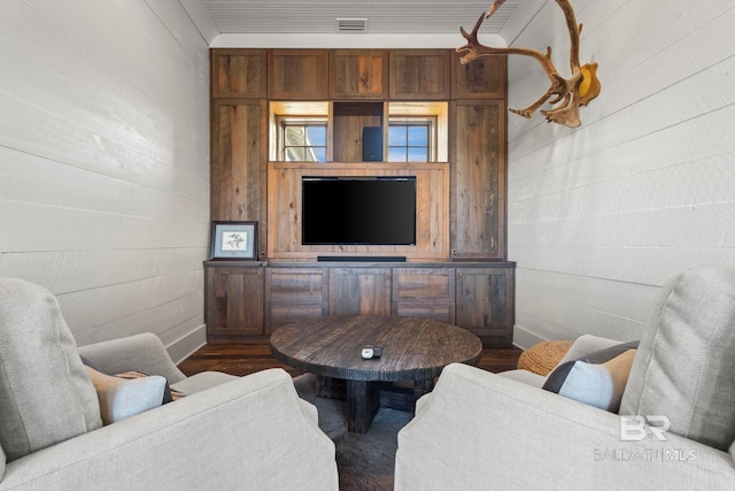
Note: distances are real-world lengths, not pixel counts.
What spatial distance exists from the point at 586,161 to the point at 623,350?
5.19ft

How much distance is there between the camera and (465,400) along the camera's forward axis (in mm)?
892

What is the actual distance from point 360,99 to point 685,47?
2.43 m

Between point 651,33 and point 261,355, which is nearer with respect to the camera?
point 651,33

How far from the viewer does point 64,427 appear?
64cm

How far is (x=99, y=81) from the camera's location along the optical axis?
6.05 ft

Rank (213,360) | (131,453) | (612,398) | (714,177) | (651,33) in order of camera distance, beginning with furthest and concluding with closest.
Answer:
(213,360)
(651,33)
(714,177)
(612,398)
(131,453)

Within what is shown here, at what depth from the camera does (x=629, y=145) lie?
1.80m

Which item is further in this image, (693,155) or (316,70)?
(316,70)

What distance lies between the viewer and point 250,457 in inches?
31.6

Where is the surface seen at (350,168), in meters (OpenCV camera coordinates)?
(-0.16, -0.76, 3.35)

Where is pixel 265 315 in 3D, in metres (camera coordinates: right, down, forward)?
(-0.95, 0.66, 3.18)

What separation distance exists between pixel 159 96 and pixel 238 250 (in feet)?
4.64

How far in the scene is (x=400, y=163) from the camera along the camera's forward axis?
335cm

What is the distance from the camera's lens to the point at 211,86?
331cm

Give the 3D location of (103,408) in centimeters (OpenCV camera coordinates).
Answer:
(-59, 37, 76)

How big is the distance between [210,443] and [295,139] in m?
3.34

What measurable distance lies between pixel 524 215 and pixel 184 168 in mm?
2933

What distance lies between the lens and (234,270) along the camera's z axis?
10.4 ft

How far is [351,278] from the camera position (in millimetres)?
3145

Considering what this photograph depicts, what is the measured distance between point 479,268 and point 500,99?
1664 millimetres

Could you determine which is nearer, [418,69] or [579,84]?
[579,84]

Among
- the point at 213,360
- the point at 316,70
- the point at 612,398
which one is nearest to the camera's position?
the point at 612,398
